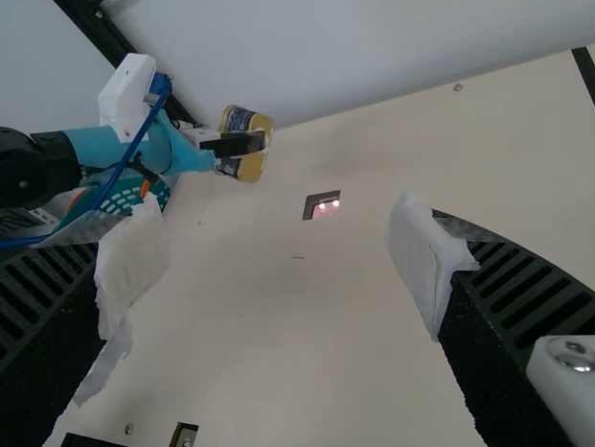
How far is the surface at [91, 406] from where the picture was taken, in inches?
23.8in
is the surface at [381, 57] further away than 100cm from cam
No
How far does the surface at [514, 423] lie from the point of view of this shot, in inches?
2.6in
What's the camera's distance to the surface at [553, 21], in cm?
57.5cm
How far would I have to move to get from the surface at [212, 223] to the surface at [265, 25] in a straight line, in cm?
37.5cm
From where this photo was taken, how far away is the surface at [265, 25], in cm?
67.2cm
